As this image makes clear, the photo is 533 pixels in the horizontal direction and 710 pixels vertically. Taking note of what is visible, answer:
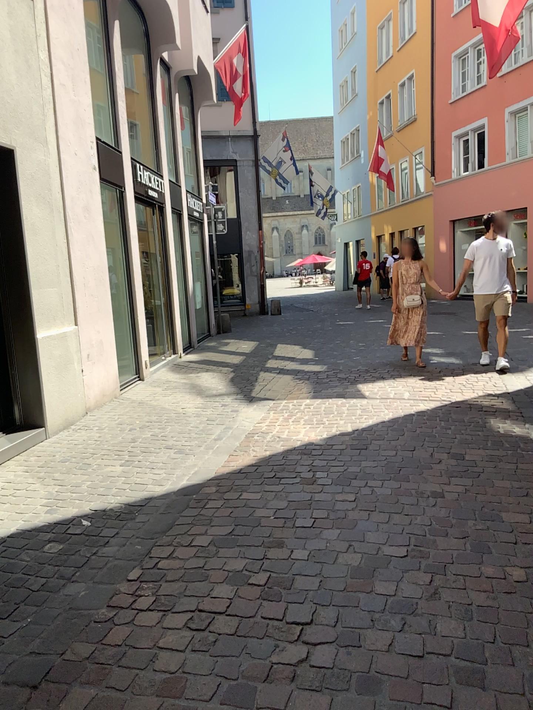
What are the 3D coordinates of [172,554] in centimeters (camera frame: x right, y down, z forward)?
(-46, 97, 286)

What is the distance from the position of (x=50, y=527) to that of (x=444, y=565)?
6.67 ft

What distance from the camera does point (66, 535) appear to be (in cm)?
312

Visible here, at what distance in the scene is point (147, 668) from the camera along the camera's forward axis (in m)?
2.06

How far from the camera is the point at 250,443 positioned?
4926 mm

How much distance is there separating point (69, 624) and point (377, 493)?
1.78 meters

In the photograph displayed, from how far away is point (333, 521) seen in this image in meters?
3.08

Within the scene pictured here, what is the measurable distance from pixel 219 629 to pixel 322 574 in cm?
54

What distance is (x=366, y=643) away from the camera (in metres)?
2.10

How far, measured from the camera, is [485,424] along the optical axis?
186 inches

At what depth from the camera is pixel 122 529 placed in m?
3.18

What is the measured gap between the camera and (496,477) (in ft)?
11.8

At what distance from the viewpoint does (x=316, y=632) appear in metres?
2.17

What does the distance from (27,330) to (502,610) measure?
4136 mm

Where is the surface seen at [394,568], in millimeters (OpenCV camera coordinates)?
(550, 938, 2580)

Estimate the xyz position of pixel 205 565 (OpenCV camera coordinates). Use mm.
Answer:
(-284, 973, 2713)
